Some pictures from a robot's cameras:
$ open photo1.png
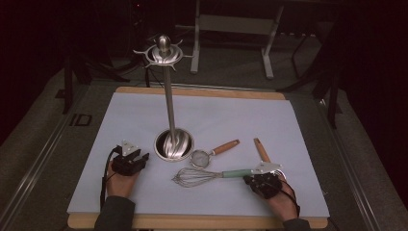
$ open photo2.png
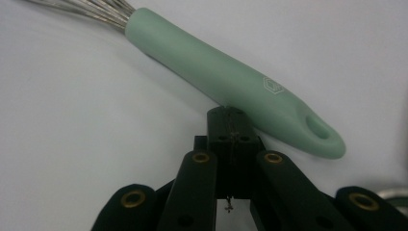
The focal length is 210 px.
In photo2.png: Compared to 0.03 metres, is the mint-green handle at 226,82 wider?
no

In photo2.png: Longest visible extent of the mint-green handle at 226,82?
Based on the photo, the length of the mint-green handle at 226,82 is estimated at 0.133 metres.

